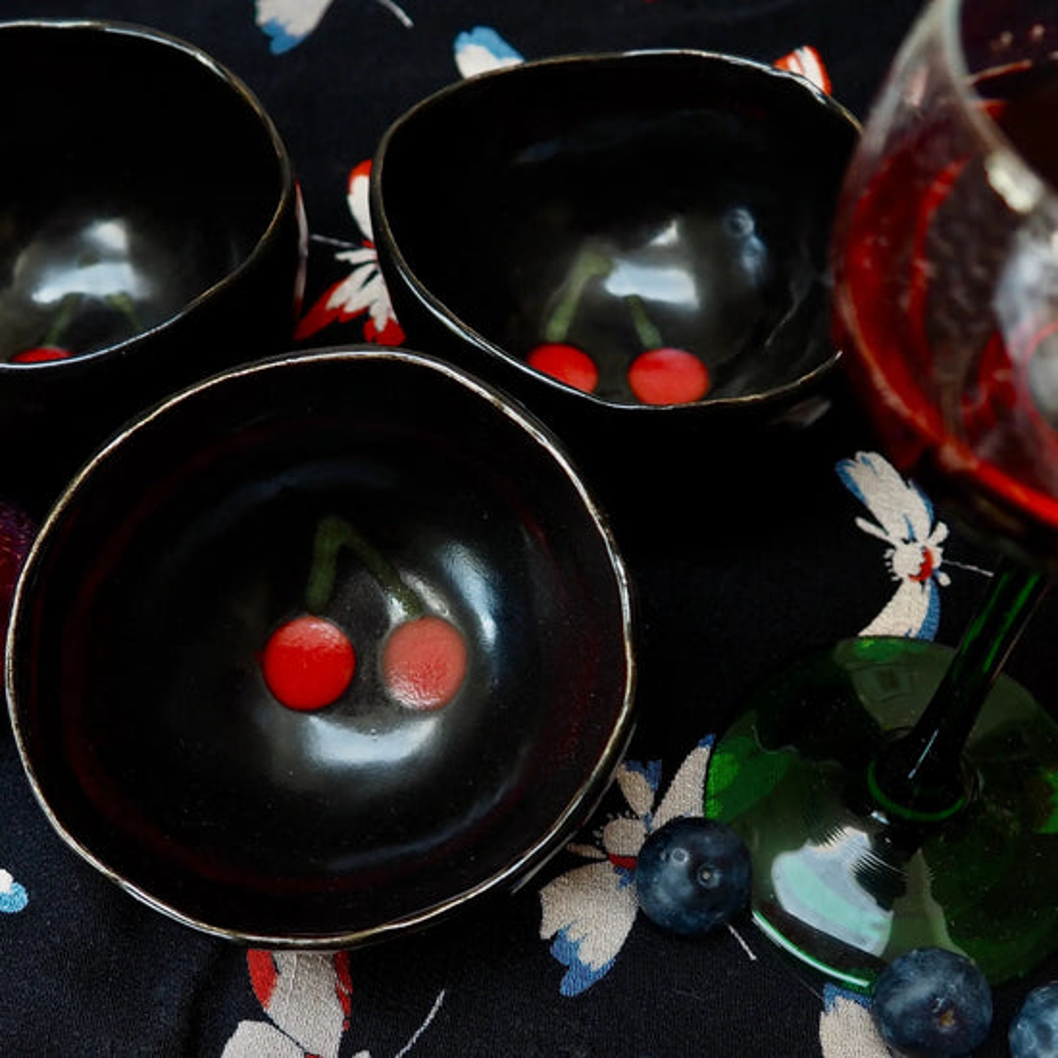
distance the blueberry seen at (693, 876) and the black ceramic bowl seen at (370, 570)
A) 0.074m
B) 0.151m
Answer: A
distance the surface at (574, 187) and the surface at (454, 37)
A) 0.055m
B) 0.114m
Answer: A
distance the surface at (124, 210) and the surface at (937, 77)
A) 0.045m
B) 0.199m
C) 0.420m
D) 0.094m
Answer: B
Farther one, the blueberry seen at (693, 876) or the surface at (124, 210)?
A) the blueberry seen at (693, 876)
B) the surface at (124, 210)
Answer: B
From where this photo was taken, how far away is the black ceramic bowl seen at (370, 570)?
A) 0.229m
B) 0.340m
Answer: B
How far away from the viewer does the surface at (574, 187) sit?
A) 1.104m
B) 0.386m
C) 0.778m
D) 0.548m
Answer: B
